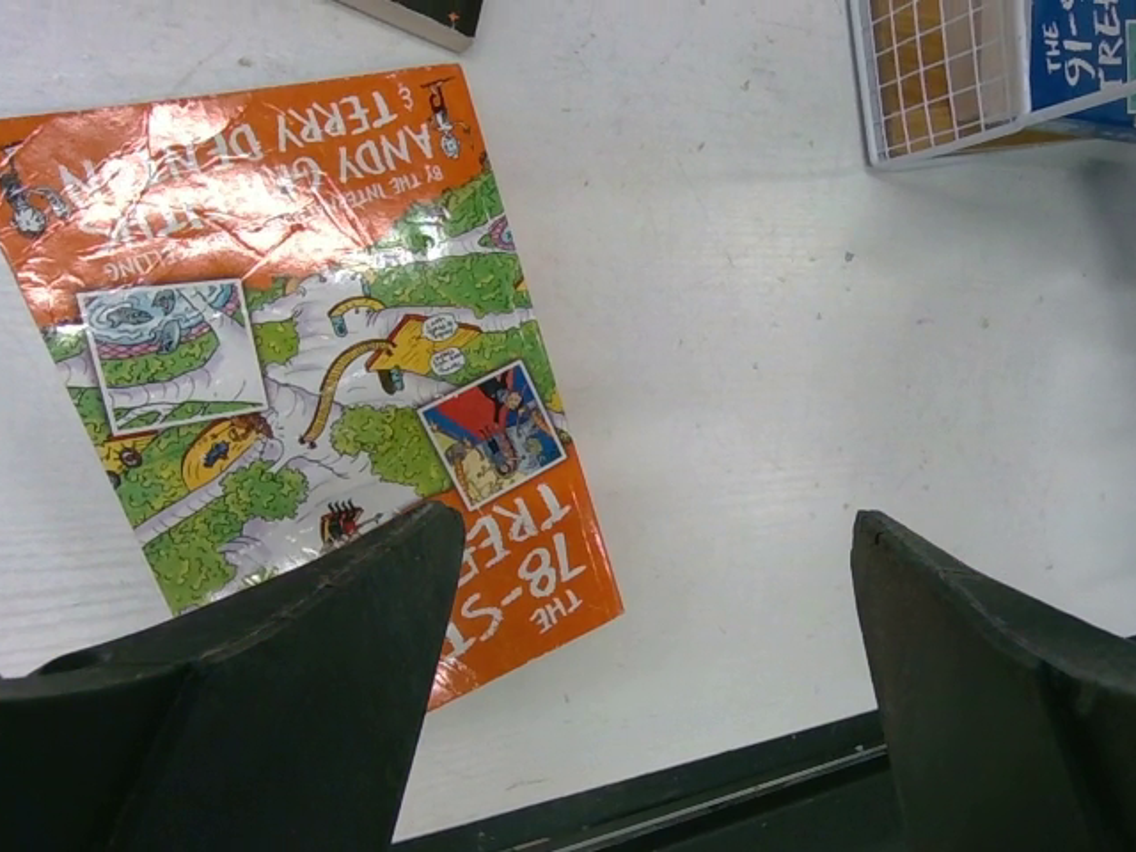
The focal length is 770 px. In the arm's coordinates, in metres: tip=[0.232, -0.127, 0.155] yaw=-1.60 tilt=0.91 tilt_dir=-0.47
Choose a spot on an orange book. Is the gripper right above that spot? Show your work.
Orange book: pixel (258, 244)
Where the gripper would land: (490, 455)
Error right in the picture ≈ -0.067 m
Error up in the picture ≈ 0.064 m
Picture right, in the arm's axes = (cos(yaw), sin(yaw)) = (cos(-1.60), sin(-1.60)) = (-0.029, -1.000)
Picture up, in the arm's axes = (-sin(yaw), cos(yaw)) = (1.000, -0.029)
Move = error right × picture right + error up × picture up = -0.067 × (-0.029, -1.000) + 0.064 × (1.000, -0.029) = (0.066, 0.065) m
New position = tip + move = (0.232, -0.127) + (0.066, 0.065) = (0.298, -0.062) m
Length of the move = √(0.066² + 0.065²) = 0.093 m
Lined up (within 0.02 m)? 0.093 ≥ 0.02, so no
